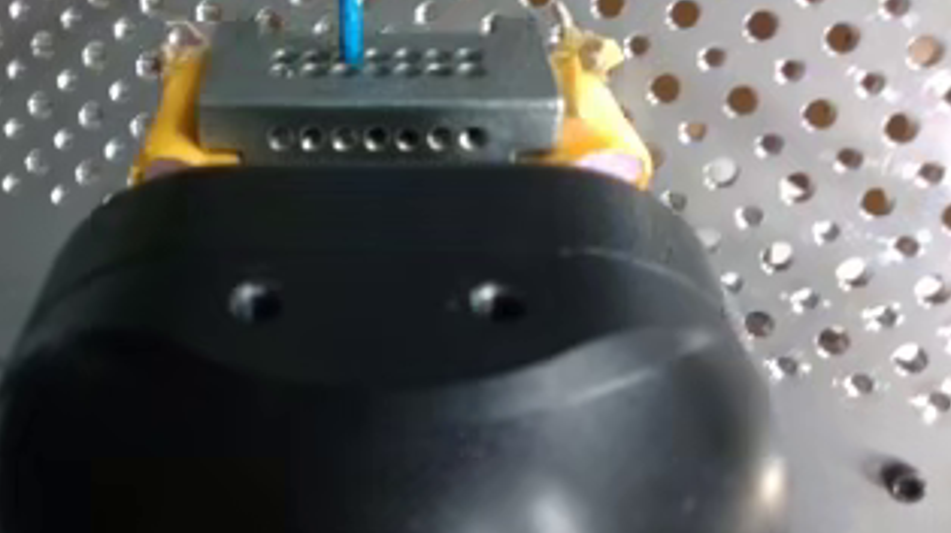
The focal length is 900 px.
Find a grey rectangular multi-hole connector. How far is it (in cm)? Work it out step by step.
Location: (449, 95)
Opposite edges: (204, 90), (558, 90)
Size in the image = 558 - 204 = 354 px
Real size ≈ 4.7 cm
Distance = focal length * real size / size in the image = 900 * 4.7 / 354 = 11.9 cm
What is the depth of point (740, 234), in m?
0.26
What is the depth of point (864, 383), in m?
0.25
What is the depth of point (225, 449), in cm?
6.9
